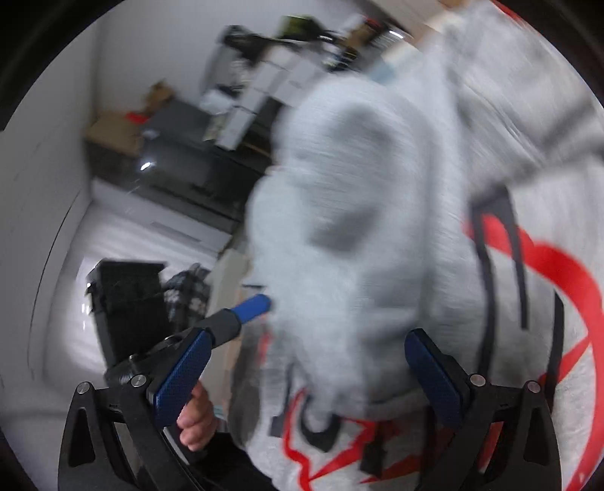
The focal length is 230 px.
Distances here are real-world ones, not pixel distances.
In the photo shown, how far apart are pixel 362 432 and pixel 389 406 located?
3.1 cm

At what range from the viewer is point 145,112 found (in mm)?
1332

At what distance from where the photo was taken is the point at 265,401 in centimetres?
22.5

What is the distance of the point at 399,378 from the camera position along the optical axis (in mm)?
107

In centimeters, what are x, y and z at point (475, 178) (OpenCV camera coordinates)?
(10.5, -5.2, 11.2)

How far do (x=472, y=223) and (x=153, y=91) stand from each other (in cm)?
217.8

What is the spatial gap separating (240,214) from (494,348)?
237.3cm

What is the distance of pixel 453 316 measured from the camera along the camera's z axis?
10.1 cm

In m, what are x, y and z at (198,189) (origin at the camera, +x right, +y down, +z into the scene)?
(-1.023, -0.671, 1.950)

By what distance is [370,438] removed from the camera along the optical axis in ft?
0.363

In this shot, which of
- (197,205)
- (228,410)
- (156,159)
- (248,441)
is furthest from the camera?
(197,205)

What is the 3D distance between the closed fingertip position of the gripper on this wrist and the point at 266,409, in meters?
0.161

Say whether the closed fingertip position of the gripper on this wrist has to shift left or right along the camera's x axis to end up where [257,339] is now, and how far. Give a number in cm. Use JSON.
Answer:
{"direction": "left", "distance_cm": 6.8}

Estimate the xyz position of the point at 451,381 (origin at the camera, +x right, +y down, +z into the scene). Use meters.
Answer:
(0.051, 0.043, 0.064)

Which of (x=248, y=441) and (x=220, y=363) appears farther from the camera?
(x=220, y=363)

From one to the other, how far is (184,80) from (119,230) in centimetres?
211.7

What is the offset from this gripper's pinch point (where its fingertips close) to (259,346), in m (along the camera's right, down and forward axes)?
(-0.062, 0.070, 0.148)

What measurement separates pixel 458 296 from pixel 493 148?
3.96 inches

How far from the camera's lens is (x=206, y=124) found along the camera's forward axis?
147.1 cm

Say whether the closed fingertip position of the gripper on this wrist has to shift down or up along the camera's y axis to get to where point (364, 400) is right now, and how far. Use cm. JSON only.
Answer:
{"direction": "down", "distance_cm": 4.3}

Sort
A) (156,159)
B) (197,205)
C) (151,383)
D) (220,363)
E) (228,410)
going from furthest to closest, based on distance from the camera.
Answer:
(197,205)
(156,159)
(220,363)
(228,410)
(151,383)

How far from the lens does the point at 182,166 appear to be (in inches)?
61.33

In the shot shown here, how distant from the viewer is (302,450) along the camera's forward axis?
5.90 inches

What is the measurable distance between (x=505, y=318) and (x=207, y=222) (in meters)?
2.657

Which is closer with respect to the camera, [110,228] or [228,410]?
[228,410]

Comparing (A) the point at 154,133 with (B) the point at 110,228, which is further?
(B) the point at 110,228

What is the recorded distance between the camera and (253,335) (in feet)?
1.010
